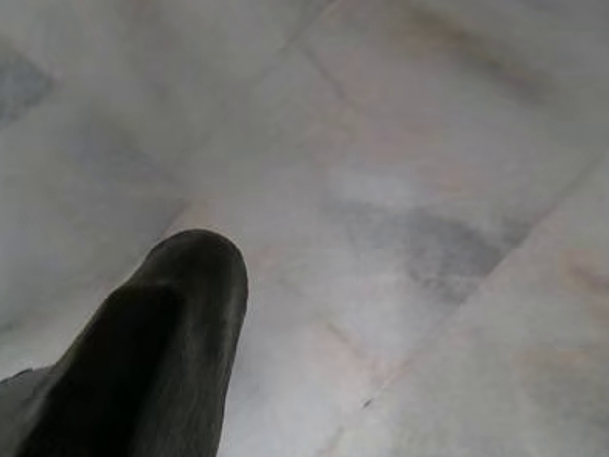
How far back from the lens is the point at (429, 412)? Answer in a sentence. Measured from the camera, the point at (429, 412) is 65.1 centimetres away.
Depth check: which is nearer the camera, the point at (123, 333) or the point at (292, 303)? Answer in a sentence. Of the point at (123, 333) and the point at (292, 303), nearest the camera position is the point at (123, 333).
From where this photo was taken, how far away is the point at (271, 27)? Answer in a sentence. By my estimate, the point at (271, 27) is 65.4 centimetres from the camera.
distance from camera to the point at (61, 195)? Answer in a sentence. The point at (61, 195) is at a depth of 64.6 centimetres.
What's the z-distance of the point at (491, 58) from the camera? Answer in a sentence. The distance between the camera and the point at (491, 58) comes out to 66.0 centimetres.
